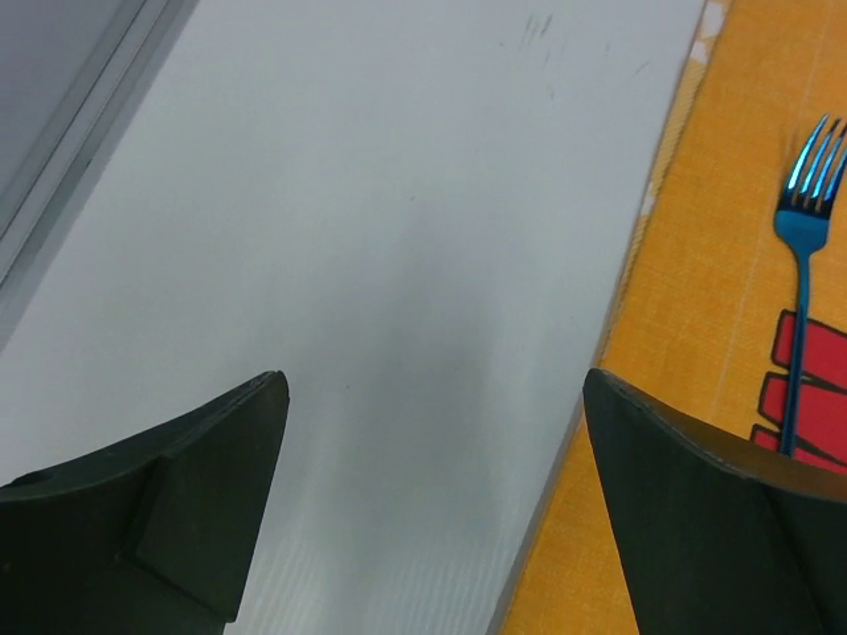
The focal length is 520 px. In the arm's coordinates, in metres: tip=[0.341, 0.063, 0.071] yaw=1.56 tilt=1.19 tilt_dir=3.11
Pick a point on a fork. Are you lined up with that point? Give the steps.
Fork: at (801, 265)
Going straight down, the gripper lands at: (427, 412)
Offset right in the picture ≈ 0.162 m
Offset up in the picture ≈ 0.064 m
Picture right, in the arm's axes = (cos(yaw), sin(yaw)) = (cos(1.56), sin(1.56)) = (0.011, 1.000)
Picture up, in the arm's axes = (-sin(yaw), cos(yaw)) = (-1.000, 0.011)
Move = offset right × picture right + offset up × picture up = 0.162 × (0.011, 1.000) + 0.064 × (-1.000, 0.011) = (-0.062, 0.163) m
Target = tip + move = (0.341, 0.063) + (-0.062, 0.163) = (0.279, 0.226) m
Distance to move = √((-0.062)² + 0.163²) = 0.174 m
Lined up (within 0.02 m)? 0.174 ≥ 0.02, so no
